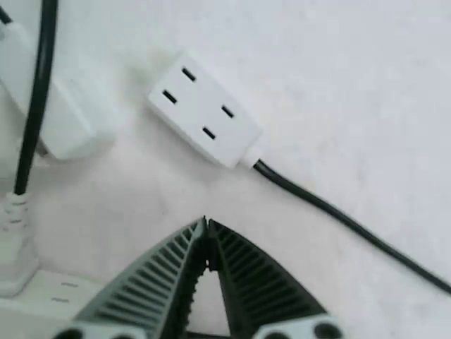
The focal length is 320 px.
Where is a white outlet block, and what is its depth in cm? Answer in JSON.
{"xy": [205, 114], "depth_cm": 13.6}
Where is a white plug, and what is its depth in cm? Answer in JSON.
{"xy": [14, 244], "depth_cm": 12.6}
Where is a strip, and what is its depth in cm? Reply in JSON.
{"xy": [49, 292], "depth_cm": 13.4}
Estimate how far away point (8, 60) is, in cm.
12.2
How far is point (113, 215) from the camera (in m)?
0.16
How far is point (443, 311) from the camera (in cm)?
17.4
